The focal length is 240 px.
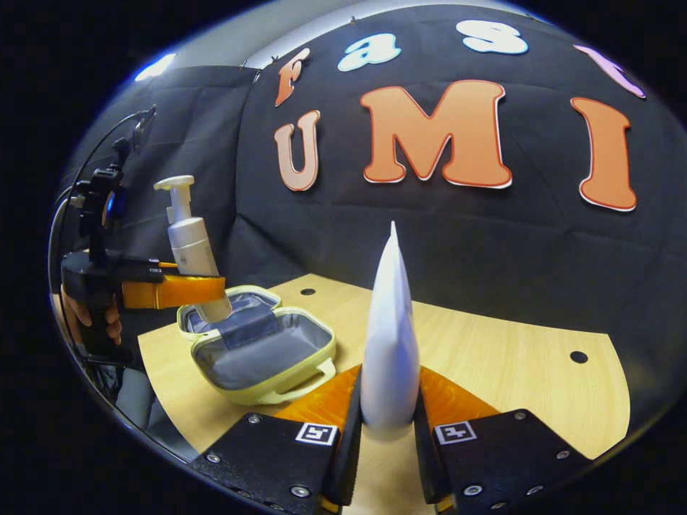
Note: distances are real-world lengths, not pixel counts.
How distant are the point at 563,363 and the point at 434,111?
0.722 m

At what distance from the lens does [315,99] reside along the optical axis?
60.1cm

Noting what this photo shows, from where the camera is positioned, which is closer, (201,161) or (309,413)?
(309,413)

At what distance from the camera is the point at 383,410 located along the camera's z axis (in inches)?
3.15

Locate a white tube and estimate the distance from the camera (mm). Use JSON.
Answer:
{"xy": [388, 336], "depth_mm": 80}

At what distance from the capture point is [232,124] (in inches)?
34.12

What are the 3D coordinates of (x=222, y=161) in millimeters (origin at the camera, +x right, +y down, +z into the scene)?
(-605, -516, 907)

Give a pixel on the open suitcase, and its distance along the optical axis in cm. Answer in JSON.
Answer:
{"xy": [259, 350], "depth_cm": 45.6}

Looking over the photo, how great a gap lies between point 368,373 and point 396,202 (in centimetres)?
53.8

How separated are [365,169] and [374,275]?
1.201 ft

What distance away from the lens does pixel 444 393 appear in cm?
9.0

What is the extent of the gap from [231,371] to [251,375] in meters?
0.052

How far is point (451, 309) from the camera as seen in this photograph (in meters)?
0.593

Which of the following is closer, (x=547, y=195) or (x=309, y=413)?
(x=309, y=413)

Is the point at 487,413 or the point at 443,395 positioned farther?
the point at 443,395

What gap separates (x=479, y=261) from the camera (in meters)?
0.482

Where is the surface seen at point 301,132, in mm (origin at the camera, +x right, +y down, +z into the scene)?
(-164, -484, 679)

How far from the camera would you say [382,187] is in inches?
22.46

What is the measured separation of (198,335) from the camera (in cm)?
41.5
